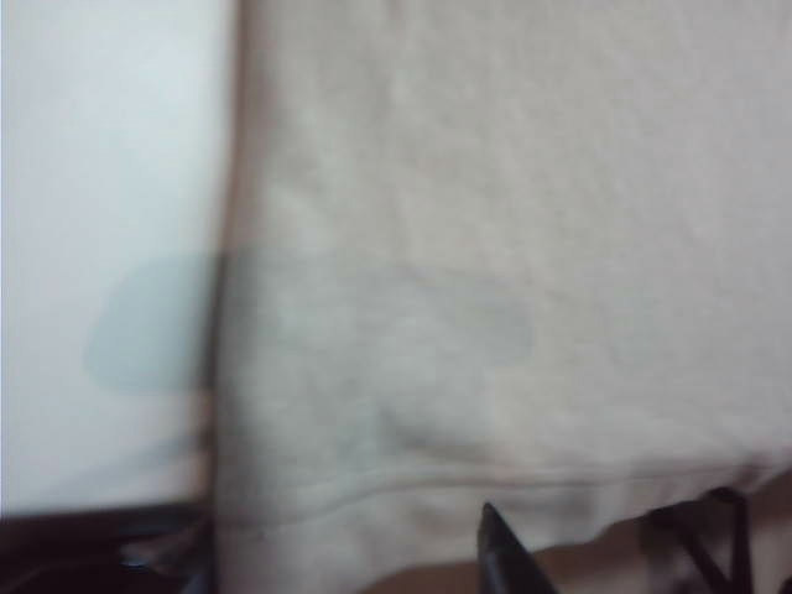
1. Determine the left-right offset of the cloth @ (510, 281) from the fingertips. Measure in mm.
Around 37 millimetres right.
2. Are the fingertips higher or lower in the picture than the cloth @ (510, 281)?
The fingertips are lower in the picture.
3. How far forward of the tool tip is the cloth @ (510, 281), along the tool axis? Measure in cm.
Looks like 7.3 centimetres.
